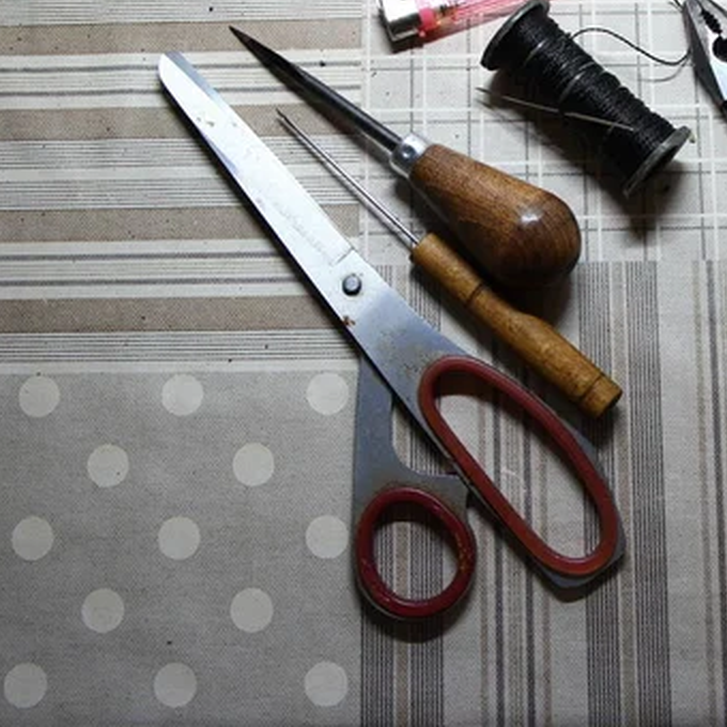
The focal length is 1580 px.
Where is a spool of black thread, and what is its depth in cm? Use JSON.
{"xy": [582, 95], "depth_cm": 58.9}
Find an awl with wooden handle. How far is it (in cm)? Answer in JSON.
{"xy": [458, 191], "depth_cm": 57.5}
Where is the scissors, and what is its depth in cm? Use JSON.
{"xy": [403, 379], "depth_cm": 58.6}
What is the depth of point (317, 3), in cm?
62.5
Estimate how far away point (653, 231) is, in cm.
60.7
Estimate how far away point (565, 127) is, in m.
0.61
